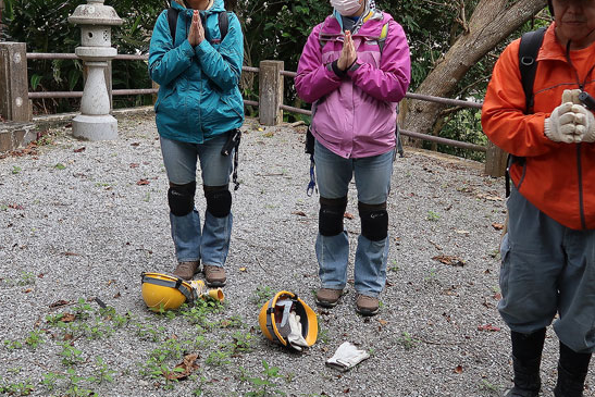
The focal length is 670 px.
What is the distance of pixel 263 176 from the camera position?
679cm

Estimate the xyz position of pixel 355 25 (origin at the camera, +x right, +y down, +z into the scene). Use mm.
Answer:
(291, -876, 3384)

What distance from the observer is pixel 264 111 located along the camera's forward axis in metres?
9.16

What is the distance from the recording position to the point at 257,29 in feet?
35.4

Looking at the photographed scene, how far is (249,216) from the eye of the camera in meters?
5.47

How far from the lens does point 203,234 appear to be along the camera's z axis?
3911mm

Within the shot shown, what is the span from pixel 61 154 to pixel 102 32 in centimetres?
169

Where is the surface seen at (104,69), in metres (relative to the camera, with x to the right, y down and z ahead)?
(-2.34, -1.57, 7.99)

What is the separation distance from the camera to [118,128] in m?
8.37

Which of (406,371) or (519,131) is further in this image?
(406,371)

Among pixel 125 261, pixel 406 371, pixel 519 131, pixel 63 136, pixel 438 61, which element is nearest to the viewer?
pixel 519 131

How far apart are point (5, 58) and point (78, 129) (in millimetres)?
1159

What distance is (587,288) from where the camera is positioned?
2473mm

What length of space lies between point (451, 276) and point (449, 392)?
59.6 inches

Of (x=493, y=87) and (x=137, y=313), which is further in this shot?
(x=137, y=313)

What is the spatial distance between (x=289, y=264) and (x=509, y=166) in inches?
82.2

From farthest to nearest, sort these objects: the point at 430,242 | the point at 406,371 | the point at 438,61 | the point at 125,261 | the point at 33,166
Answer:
1. the point at 438,61
2. the point at 33,166
3. the point at 430,242
4. the point at 125,261
5. the point at 406,371

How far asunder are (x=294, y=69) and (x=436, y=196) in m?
5.39

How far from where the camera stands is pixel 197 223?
12.7 ft

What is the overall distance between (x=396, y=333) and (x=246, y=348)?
2.71 feet

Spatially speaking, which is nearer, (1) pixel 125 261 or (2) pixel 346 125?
(2) pixel 346 125

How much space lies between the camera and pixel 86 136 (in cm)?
778

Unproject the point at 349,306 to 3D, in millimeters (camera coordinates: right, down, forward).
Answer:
(288, 598, 3790)
